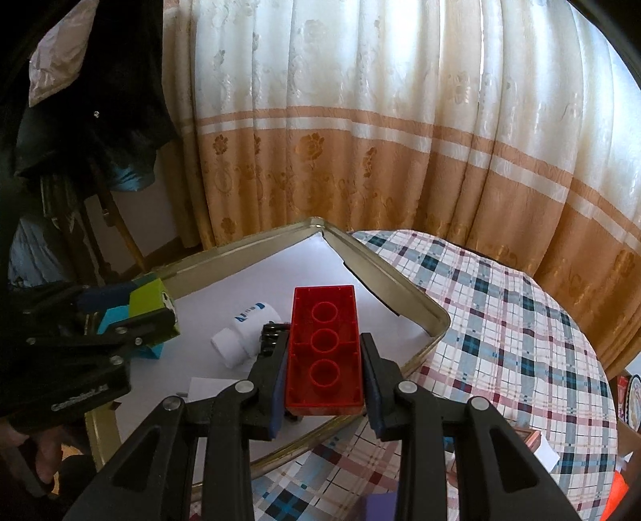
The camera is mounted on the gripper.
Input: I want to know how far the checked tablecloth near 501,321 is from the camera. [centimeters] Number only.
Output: 24.1
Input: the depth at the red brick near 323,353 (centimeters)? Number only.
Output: 10.0
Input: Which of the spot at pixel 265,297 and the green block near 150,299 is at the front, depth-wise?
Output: green block near 150,299
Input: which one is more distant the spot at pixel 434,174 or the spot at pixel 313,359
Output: spot at pixel 434,174
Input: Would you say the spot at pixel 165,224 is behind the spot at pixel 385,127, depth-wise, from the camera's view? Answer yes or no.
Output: Yes
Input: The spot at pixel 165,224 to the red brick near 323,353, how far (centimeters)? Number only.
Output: 142.5
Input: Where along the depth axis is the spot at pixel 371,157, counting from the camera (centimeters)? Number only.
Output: 51.0
